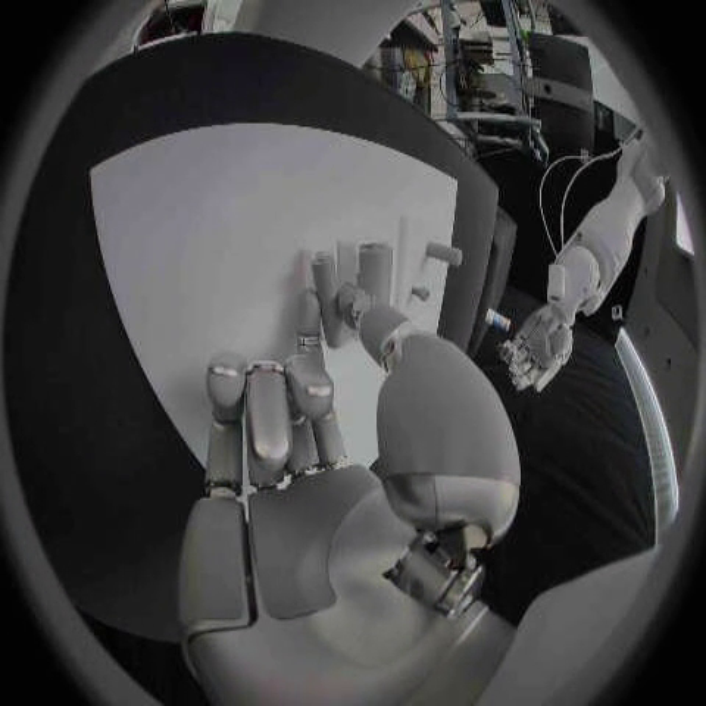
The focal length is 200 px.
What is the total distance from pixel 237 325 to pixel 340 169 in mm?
115

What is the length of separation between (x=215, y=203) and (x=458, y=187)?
34.8cm

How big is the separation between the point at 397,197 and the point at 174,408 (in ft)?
0.76

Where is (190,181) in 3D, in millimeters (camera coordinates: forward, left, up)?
(68, 80, 70)

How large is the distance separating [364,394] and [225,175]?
0.22 metres

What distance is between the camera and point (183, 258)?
7.9 cm

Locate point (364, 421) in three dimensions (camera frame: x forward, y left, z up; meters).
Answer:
(0.267, -0.023, -0.077)

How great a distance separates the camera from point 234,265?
0.10m

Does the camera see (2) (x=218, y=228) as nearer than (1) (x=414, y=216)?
Yes

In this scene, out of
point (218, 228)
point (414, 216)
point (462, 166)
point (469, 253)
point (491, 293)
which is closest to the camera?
point (218, 228)

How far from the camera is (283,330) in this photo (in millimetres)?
138

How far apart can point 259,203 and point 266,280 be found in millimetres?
39

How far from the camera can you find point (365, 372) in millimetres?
229

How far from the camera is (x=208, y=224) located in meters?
0.08

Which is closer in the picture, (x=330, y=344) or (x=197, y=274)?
(x=197, y=274)

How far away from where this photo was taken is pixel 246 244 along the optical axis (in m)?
0.10

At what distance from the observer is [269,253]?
0.11 meters

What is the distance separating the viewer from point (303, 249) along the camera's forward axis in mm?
127

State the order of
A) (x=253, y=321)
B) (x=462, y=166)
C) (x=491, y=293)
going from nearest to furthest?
(x=253, y=321) < (x=462, y=166) < (x=491, y=293)

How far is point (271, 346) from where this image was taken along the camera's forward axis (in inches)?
5.35

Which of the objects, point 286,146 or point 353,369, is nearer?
point 286,146

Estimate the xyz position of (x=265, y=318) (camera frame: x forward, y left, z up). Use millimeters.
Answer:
(126, 55, 18)

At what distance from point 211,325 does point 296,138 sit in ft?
0.35
